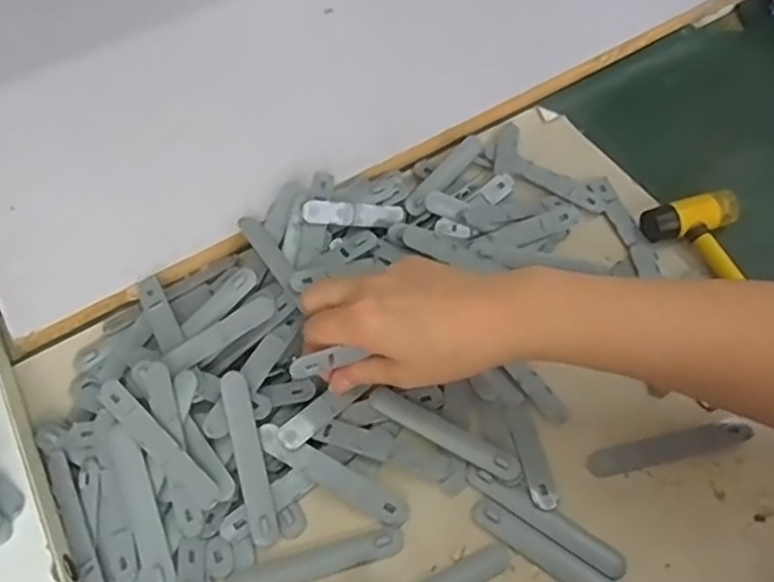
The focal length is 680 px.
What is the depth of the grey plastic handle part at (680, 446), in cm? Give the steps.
Edge pixels: (586, 466), (751, 428)
Actual span: about 9.7 cm
Span in the image = sqrt((751 - 586)^2 + (466 - 428)^2) = 169 px
Distance = focal length * actual span / span in the image = 680 * 9.7 / 169 = 39.0 cm
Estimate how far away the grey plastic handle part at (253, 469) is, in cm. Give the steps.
Edge pixels: (230, 371), (268, 546)
Actual span: about 9.9 cm
Span in the image = sqrt((268 - 230)^2 + (546 - 371)^2) = 179 px
Distance = focal length * actual span / span in the image = 680 * 9.9 / 179 = 37.6 cm
